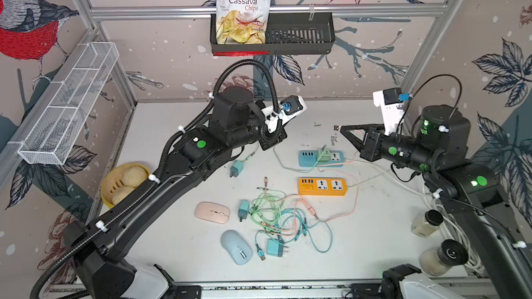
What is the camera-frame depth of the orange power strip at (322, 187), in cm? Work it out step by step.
Real size ≈ 16.8 cm
Edge pixels: (297, 187), (348, 187)
Size in pixels = 348 - 297 = 51 px
Focal length ≈ 280 px
Depth = focal length · real size / size in pixels = 280 · 16.8 / 51 = 92.2 cm
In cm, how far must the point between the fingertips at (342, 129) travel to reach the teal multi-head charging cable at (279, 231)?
40.1
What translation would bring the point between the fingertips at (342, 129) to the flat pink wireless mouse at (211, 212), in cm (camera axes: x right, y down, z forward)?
-33.4, 26.5, 24.2
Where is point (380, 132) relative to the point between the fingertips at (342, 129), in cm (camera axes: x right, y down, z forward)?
3.8, 0.3, -10.7
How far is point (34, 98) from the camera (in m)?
0.735
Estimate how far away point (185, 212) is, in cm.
87.1
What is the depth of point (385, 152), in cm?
54.8
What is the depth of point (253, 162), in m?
1.021
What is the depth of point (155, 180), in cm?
45.4
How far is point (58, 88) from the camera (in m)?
0.767
